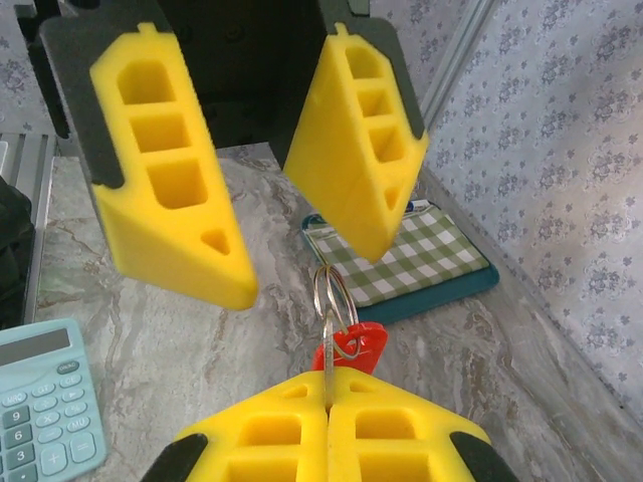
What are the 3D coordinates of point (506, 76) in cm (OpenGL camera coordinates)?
(34.1, 30.6, -72.2)

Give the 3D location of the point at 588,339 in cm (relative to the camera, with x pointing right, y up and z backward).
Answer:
(42.4, -15.7, -62.0)

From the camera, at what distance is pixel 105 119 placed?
0.078m

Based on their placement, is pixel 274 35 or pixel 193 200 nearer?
pixel 193 200

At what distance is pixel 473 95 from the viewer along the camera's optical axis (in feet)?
2.602

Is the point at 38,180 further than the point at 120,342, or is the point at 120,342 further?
the point at 38,180

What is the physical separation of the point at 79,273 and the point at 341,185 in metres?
0.475

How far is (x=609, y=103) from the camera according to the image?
0.573 meters

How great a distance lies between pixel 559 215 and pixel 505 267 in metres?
0.130

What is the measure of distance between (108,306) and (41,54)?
1.380ft

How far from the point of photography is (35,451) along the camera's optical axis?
332 millimetres

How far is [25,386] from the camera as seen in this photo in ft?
1.169

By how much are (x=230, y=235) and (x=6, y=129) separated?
28.91 inches

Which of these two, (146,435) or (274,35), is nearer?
(274,35)

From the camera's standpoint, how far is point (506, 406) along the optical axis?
0.508m

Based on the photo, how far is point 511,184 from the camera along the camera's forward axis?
2.388 feet

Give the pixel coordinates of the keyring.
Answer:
(327, 302)

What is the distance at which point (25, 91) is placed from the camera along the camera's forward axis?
584 millimetres
